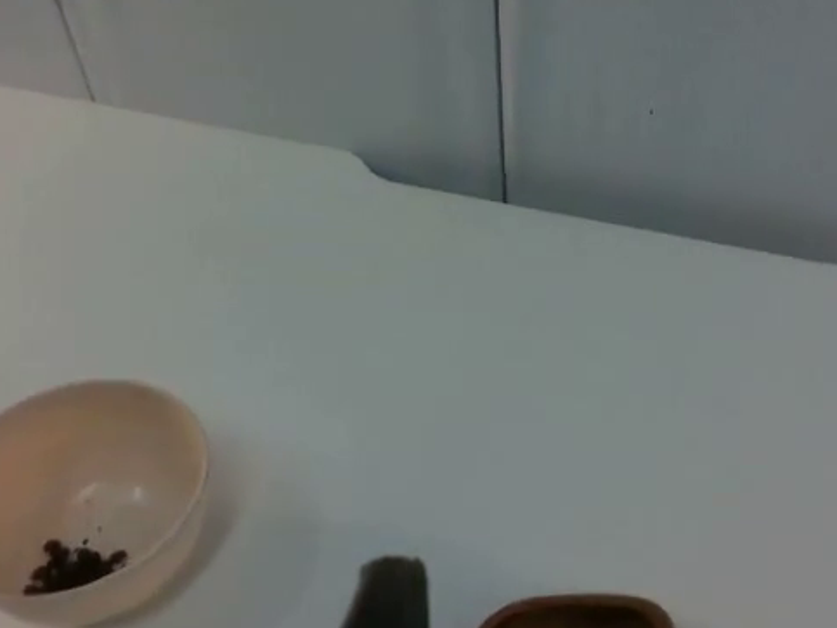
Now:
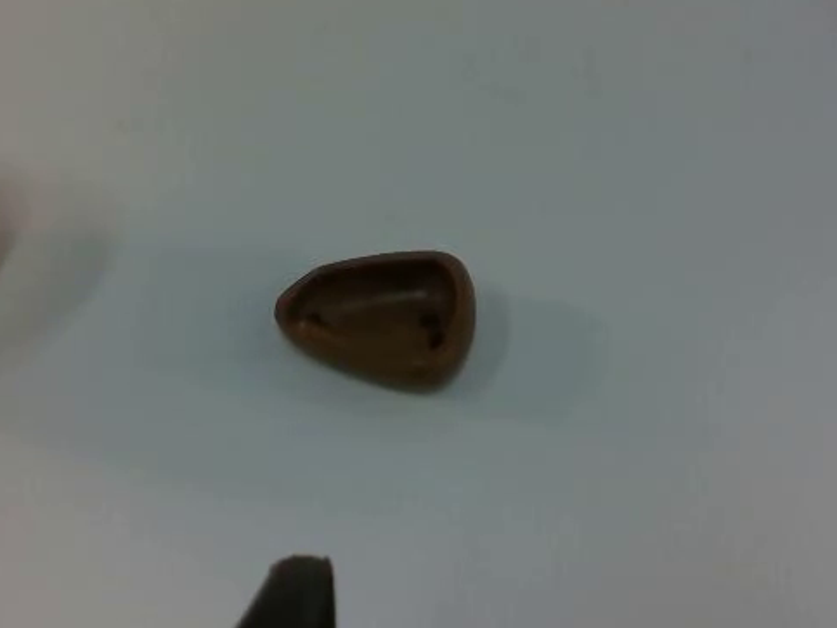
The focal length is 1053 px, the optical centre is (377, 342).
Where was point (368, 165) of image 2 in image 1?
[573, 472]
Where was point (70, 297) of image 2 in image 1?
[283, 590]
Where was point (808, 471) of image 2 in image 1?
out of view
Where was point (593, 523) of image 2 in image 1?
out of view
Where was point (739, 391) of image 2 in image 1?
out of view
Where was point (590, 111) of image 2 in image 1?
[804, 435]
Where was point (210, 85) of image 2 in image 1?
[424, 367]
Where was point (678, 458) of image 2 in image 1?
out of view
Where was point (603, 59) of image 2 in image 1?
[820, 374]
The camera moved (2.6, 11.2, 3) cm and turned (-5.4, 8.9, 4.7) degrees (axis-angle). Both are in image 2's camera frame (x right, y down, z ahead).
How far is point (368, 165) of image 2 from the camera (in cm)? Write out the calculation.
Same point in image 1: (573, 472)
Lens distortion: small
Without the rotation = (573, 472) rotated by (5.4, -8.9, -4.7) degrees = (412, 361)
Parallax in y = 361 - 165 = 196 px
Pixels from centre = 361 - 342 = 19 px
Depth = (focal length * move down - pixels from centre * move ahead) / parallax = (1053 * 11.2 - 19 * 3) / 196 = (11793.6 - 57) / 196 = 11736.6 / 196 = 59.9 cm
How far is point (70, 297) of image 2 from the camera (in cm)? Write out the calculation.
Same point in image 1: (283, 590)
Lens distortion: small
Without the rotation = (283, 590) rotated by (5.4, -8.9, -4.7) degrees = (135, 506)
Parallax in y = 506 - 297 = 209 px
Pixels from centre = 506 - 342 = 164 px
Depth = (focal length * move down - pixels from centre * move ahead) / parallax = (1053 * 11.2 - 164 * 3) / 209 = (11793.6 - 492) / 209 = 11301.6 / 209 = 54.1 cm
